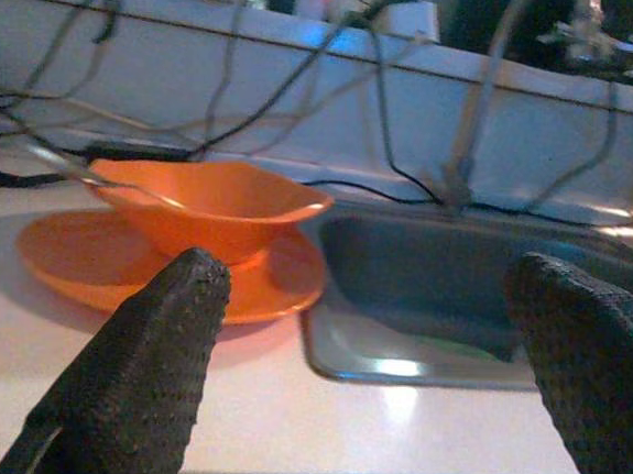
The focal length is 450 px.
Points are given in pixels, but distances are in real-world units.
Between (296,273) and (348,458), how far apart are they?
0.593ft

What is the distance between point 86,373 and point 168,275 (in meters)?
0.026

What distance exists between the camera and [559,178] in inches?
29.61

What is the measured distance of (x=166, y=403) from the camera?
0.228 feet

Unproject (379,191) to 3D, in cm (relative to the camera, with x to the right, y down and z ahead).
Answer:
(10.0, -7.1, 70.7)

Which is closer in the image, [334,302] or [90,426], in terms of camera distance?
[90,426]

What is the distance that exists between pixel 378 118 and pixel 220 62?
9.34 inches

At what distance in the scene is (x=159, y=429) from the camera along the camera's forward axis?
0.067 meters

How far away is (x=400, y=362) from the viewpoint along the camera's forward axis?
0.293 metres

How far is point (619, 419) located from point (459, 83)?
2.172ft

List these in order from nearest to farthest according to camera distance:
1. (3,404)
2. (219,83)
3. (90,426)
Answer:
1. (90,426)
2. (3,404)
3. (219,83)

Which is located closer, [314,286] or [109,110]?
[314,286]

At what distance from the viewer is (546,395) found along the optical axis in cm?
8.5

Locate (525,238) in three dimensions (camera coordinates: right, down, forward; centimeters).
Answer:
(31.5, 0.2, 66.1)

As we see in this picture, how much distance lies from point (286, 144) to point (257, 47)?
139mm

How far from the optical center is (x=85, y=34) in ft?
1.941

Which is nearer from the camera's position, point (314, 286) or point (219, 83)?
point (314, 286)

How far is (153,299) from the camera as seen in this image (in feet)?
0.251

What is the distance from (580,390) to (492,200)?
0.731 meters

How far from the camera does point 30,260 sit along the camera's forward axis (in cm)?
30.9

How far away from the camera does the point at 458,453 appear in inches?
9.17

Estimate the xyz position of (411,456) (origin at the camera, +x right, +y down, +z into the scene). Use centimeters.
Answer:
(4.9, 11.3, 22.6)

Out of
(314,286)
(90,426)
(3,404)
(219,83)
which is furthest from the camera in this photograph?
(219,83)
